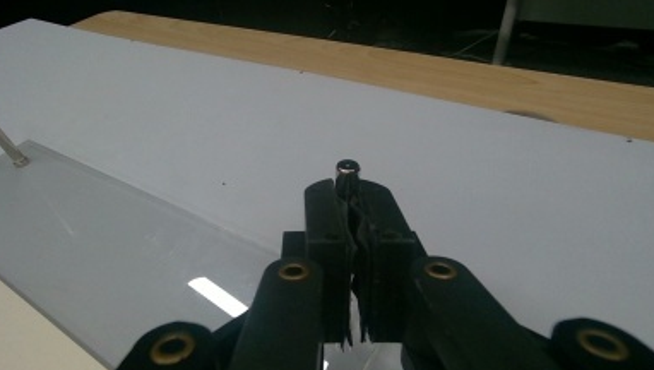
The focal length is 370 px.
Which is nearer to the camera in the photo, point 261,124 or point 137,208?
point 137,208

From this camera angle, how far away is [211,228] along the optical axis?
0.561 ft

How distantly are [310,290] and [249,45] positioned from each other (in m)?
0.355

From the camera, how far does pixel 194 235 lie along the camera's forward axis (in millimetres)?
168

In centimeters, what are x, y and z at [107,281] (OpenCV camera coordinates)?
(-9.3, 4.1, 15.2)

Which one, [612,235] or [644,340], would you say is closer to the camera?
[644,340]

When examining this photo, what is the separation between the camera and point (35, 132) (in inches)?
9.61

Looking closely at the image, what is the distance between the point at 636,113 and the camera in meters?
0.243

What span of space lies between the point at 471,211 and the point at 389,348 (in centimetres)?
7.9

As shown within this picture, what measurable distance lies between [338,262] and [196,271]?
0.325 ft

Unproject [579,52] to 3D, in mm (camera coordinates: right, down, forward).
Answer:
(1067, -562, 1614)

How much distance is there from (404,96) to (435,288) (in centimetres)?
19.6

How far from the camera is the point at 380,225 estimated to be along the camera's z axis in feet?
0.270

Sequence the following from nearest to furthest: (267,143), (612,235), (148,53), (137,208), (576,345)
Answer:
(576,345) → (612,235) → (137,208) → (267,143) → (148,53)

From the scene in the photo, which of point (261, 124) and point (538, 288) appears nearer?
point (538, 288)

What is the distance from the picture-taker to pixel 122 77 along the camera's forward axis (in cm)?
29.6

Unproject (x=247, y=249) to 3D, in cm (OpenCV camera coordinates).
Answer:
(-3.5, 2.8, 16.1)

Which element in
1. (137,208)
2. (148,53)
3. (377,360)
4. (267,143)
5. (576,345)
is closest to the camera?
(576,345)

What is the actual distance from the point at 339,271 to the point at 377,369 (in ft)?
0.210

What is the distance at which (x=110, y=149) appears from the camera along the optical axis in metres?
0.222

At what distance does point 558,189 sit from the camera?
176 millimetres

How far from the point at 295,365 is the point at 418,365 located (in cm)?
3.0

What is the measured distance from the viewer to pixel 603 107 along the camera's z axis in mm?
253
